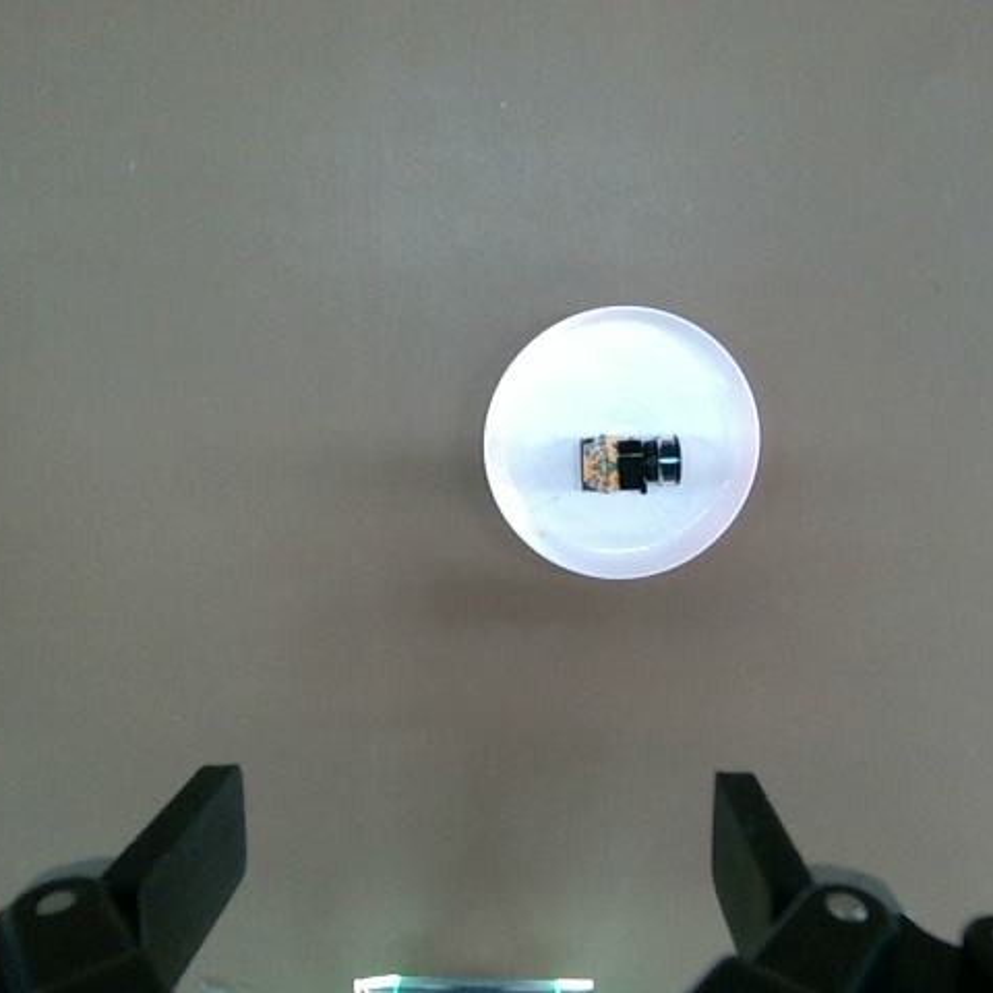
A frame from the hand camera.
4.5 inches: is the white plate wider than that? yes
